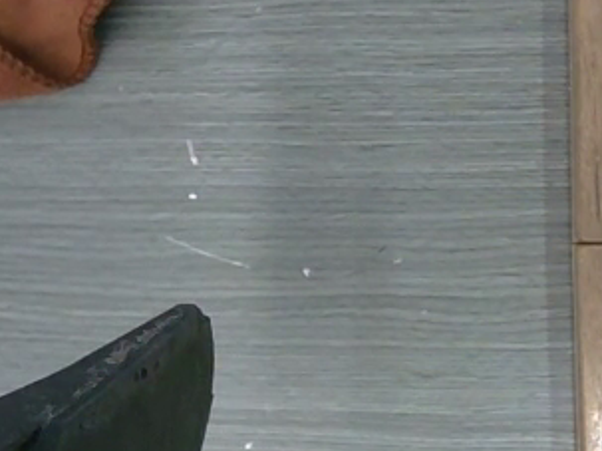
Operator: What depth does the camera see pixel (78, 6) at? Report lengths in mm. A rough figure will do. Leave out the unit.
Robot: 343
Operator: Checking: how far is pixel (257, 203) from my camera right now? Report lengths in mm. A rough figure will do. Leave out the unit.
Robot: 351
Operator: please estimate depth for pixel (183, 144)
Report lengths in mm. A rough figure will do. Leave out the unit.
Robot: 360
